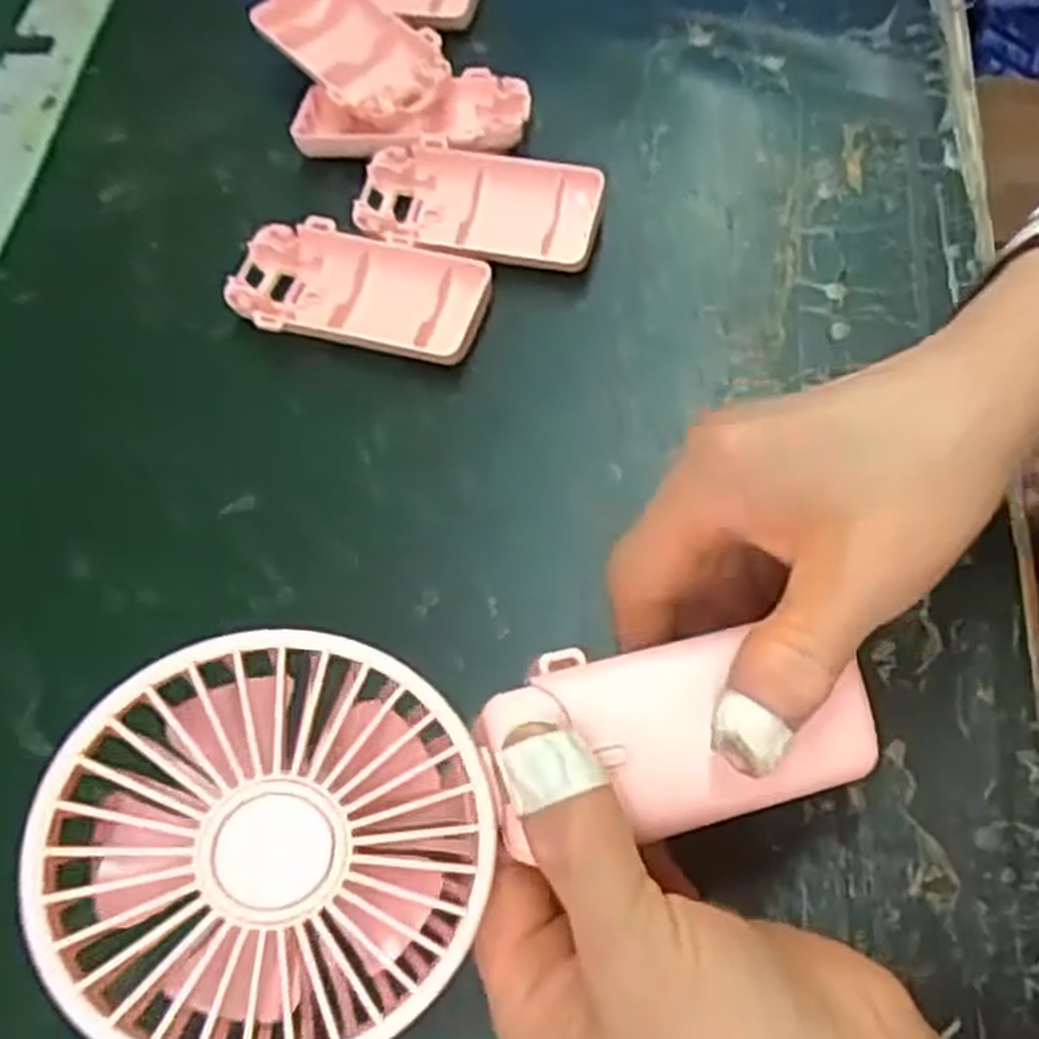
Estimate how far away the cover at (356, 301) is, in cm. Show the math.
Edge pixels: (239, 265), (485, 313)
Physical span ≈ 9.6 cm
Span in pixels = sqrt((485 - 239)^2 + (313 - 265)^2) = 251 px
Focal length ≈ 970 px
Depth = focal length * physical span / span in pixels = 970 * 9.6 / 251 = 37.1 cm
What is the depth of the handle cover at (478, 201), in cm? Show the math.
Edge pixels: (361, 189), (600, 224)
Physical span ≈ 9.7 cm
Span in pixels = sqrt((600 - 361)^2 + (224 - 189)^2) = 242 px
Depth = focal length * physical span / span in pixels = 970 * 9.7 / 242 = 38.9 cm
